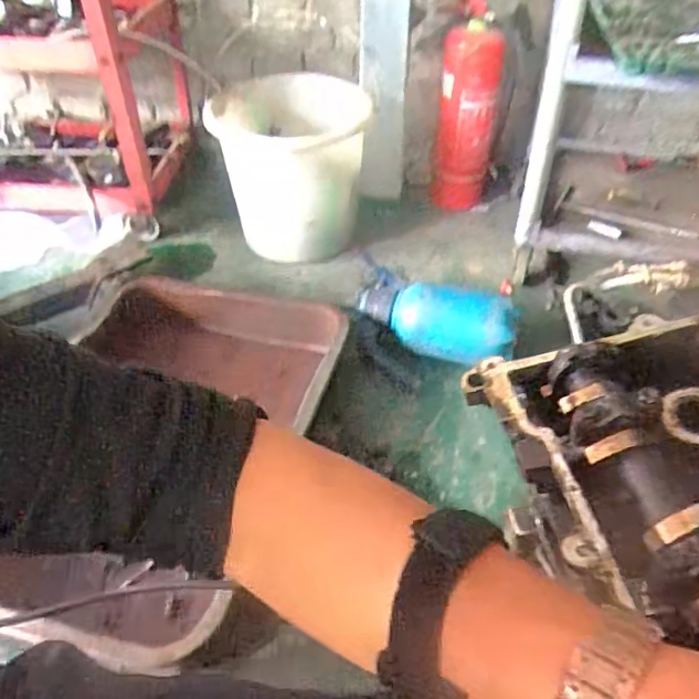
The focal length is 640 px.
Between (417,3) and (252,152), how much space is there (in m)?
0.493

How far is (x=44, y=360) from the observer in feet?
1.688

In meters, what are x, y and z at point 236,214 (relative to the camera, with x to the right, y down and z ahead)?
(-0.236, -0.284, 1.334)

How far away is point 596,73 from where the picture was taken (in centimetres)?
101.8

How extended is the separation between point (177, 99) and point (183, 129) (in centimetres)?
8.6

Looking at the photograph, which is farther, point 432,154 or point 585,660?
point 432,154

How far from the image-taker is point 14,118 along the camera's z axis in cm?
146.7

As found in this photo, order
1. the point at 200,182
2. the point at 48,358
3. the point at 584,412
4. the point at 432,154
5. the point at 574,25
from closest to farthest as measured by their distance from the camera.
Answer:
the point at 584,412 < the point at 48,358 < the point at 574,25 < the point at 200,182 < the point at 432,154

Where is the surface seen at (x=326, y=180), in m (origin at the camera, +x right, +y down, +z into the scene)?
(-0.043, -0.323, 1.203)

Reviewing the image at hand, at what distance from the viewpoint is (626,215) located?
4.143 ft

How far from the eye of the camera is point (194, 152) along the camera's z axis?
135.7cm

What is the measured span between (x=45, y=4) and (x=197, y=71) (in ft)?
0.991

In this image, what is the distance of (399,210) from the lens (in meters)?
1.471

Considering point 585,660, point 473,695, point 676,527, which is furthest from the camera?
point 676,527

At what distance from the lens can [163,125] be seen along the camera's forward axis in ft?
4.915

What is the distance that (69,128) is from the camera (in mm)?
1501

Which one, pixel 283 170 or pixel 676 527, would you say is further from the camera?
pixel 283 170

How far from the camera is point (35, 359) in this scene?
1.681ft

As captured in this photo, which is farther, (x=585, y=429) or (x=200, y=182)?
(x=200, y=182)

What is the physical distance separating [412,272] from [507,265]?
0.212 metres

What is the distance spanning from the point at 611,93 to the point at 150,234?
112.5 cm

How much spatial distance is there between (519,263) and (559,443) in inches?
38.86

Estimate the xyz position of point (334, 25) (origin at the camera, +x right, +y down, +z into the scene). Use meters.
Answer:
(-0.033, -0.716, 1.379)
